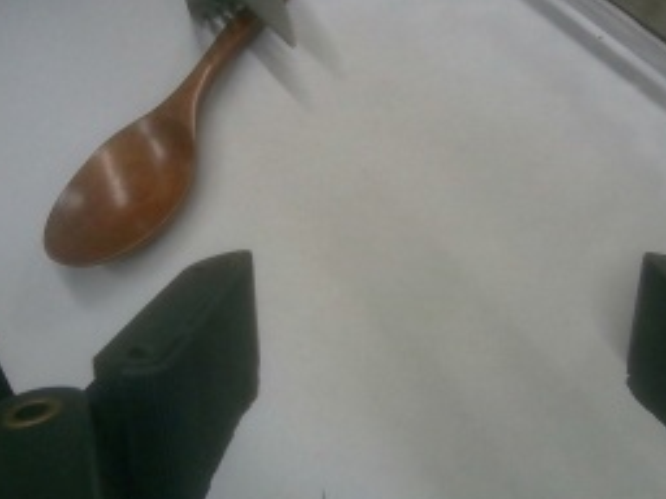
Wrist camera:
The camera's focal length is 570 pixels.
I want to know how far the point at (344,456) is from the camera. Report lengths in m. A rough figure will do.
roughly 0.17 m
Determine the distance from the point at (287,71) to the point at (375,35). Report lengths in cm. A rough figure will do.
roughly 4 cm
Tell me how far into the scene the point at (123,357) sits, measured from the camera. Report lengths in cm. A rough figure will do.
roughly 7 cm
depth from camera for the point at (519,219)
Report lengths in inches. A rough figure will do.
roughly 8 in
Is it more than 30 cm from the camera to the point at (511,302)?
no
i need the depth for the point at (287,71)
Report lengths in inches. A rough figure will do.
roughly 9 in
